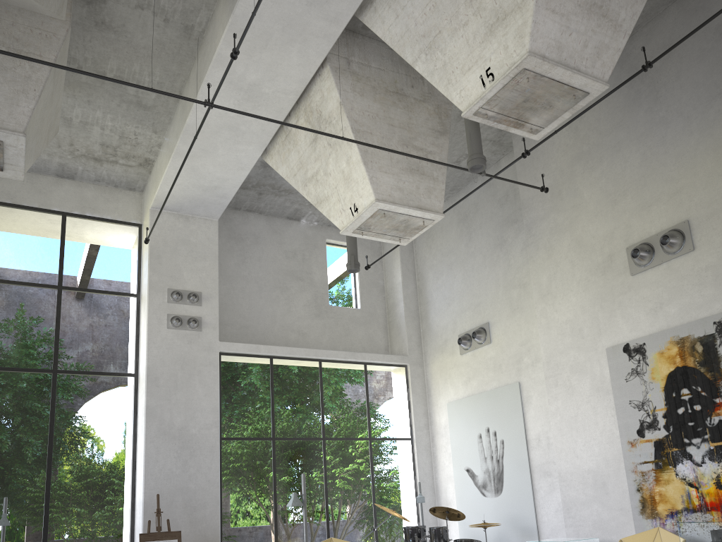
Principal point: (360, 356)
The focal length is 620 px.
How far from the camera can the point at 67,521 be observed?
2221 cm

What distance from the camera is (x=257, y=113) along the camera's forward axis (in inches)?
387

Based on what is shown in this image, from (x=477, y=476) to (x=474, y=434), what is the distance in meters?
0.86

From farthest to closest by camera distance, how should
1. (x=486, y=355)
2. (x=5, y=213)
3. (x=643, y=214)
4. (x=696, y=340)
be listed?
(x=5, y=213)
(x=486, y=355)
(x=643, y=214)
(x=696, y=340)

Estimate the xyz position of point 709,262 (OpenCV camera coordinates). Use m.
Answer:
(4.70, -1.28, 8.35)

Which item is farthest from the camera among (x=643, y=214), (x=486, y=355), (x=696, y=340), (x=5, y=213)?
(x=5, y=213)

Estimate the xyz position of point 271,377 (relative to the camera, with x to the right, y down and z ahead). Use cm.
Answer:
(-189, 42, 1301)

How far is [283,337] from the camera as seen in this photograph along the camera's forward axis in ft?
46.5

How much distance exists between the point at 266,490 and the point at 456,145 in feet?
67.7

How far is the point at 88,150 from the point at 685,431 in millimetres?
11312

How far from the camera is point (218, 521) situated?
1170 centimetres

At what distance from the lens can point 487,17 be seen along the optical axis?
6.53 meters

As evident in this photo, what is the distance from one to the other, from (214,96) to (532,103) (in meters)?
3.93

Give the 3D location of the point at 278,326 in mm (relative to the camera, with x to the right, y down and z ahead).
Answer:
(-1895, -705, 14168)

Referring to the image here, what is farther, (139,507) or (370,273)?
(370,273)

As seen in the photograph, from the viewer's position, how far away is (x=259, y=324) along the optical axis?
1396cm

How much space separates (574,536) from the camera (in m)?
10.0

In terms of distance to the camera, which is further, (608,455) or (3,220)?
(3,220)

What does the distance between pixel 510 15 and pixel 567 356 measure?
5.72m

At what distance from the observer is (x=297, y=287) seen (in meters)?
14.7

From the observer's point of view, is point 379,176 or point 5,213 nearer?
point 379,176

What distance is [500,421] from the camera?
12.4 m

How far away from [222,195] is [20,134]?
5603 mm
